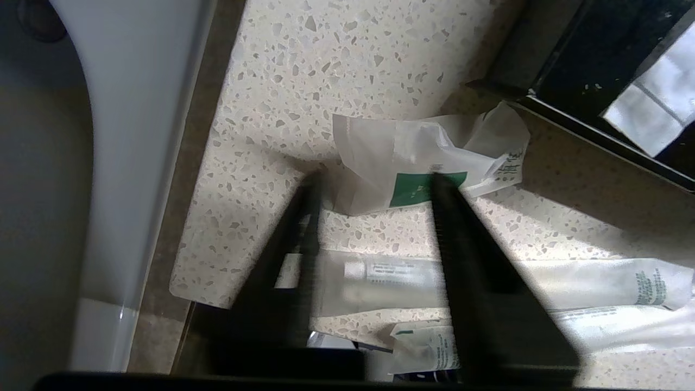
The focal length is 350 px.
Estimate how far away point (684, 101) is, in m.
0.162
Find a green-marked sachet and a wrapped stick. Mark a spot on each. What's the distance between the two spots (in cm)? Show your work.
Green-marked sachet: pixel (424, 158), depth ≈ 12.7 cm
Wrapped stick: pixel (380, 277), depth ≈ 18.1 cm
Gap in the image plane ≈ 5.6 cm
Depth gap = 18.1 - 12.7 = 5.4 cm
Total distance = √(gap in the image plane² + depth gap²) = √(5.6² + 5.4²) = 7.8 cm
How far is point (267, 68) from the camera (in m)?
0.150
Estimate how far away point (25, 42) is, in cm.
70.6
